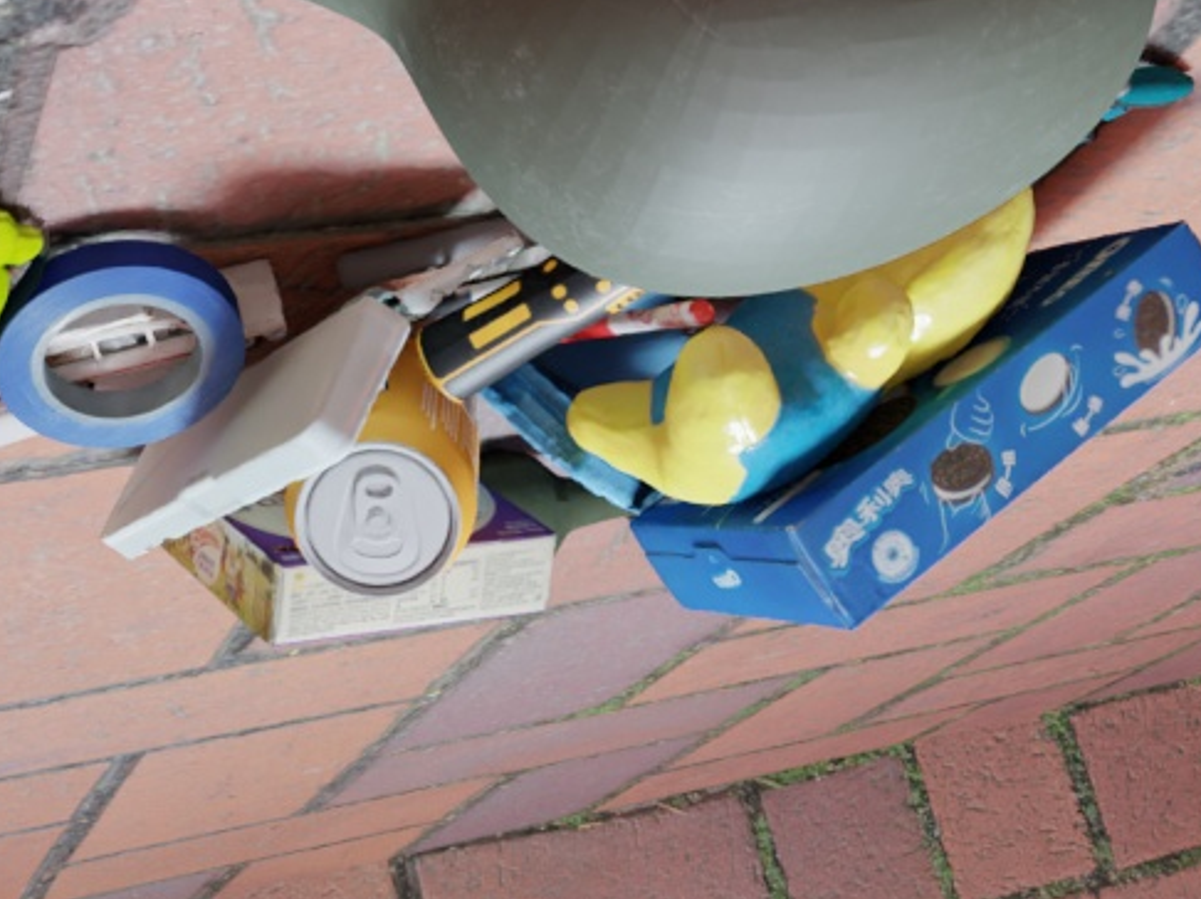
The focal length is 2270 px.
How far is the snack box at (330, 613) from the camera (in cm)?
106.1
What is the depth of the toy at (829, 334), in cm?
97.7
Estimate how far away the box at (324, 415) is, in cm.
91.6
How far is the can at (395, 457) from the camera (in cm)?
97.6
